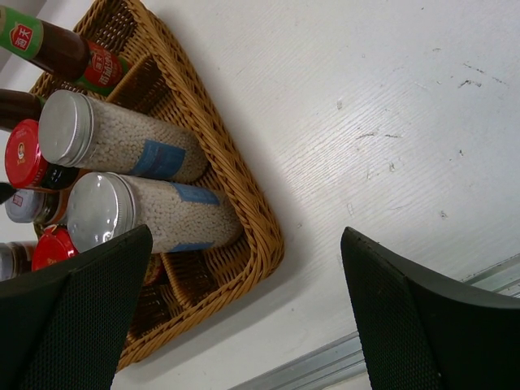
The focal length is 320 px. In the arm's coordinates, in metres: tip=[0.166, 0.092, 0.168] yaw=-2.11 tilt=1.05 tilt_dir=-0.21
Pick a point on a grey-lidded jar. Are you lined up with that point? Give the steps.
Grey-lidded jar: at (187, 217)
Where the gripper would land if lowered straight down: (341, 230)
Offset right in the image ≈ -0.094 m
Offset up in the image ≈ 0.010 m
Image right, in the arm's axes = (cos(yaw), sin(yaw)) = (cos(-2.11), sin(-2.11)) = (-0.513, -0.858)
Image up, in the arm's axes = (-sin(yaw), cos(yaw)) = (0.858, -0.513)
Move = offset right * image right + offset up * image up = -0.094 * (-0.513, -0.858) + 0.010 * (0.858, -0.513) = (0.057, 0.076) m
Target = tip + move = (0.166, 0.092) + (0.057, 0.076) = (0.223, 0.168) m
Length of the move = sqrt(0.057^2 + 0.076^2) = 0.095 m
Lined up (within 0.02 m)? 0.095 >= 0.02, so no
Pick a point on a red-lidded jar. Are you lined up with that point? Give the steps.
Red-lidded jar: at (28, 170)
Where the gripper would land if lowered straight down: (341, 230)
Offset right in the image ≈ -0.244 m
Offset up in the image ≈ 0.052 m
Image right, in the arm's axes = (cos(yaw), sin(yaw)) = (cos(-2.11), sin(-2.11)) = (-0.513, -0.858)
Image up, in the arm's axes = (-sin(yaw), cos(yaw)) = (0.858, -0.513)
Move = offset right * image right + offset up * image up = -0.244 * (-0.513, -0.858) + 0.052 * (0.858, -0.513) = (0.170, 0.183) m
Target = tip + move = (0.166, 0.092) + (0.170, 0.183) = (0.336, 0.275) m
Length of the move = sqrt(0.170^2 + 0.183^2) = 0.250 m
Lined up (within 0.02 m)? 0.250 >= 0.02, so no
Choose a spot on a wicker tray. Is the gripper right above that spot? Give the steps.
Wicker tray: at (123, 19)
Where the gripper would land if lowered straight down: (341, 230)
Offset right in the image ≈ -0.271 m
Offset up in the image ≈ 0.270 m
Image right, in the arm's axes = (cos(yaw), sin(yaw)) = (cos(-2.11), sin(-2.11)) = (-0.513, -0.858)
Image up, in the arm's axes = (-sin(yaw), cos(yaw)) = (0.858, -0.513)
Move = offset right * image right + offset up * image up = -0.271 * (-0.513, -0.858) + 0.270 * (0.858, -0.513) = (0.371, 0.094) m
Target = tip + move = (0.166, 0.092) + (0.371, 0.094) = (0.537, 0.186) m
Length of the move = sqrt(0.371^2 + 0.094^2) = 0.383 m
Lined up (within 0.02 m)? 0.383 >= 0.02, so no
